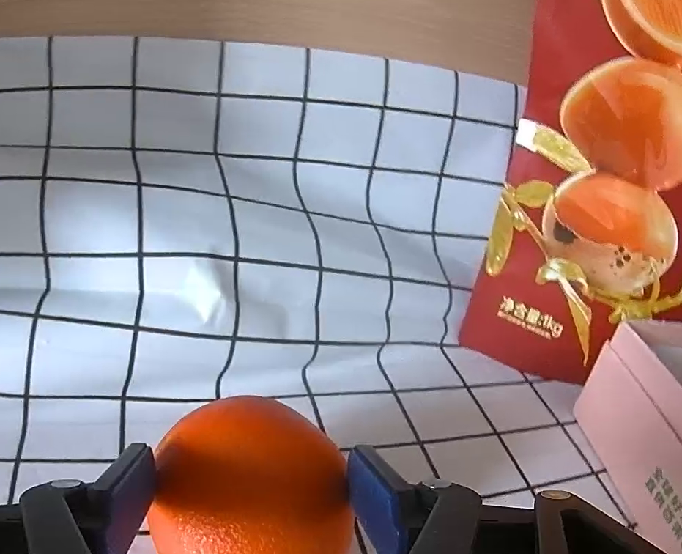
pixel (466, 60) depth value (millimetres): 320
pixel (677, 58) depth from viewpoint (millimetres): 244
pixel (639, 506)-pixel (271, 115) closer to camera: pixel (639, 506)
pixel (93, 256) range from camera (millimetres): 240
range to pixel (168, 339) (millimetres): 244
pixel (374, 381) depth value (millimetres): 300
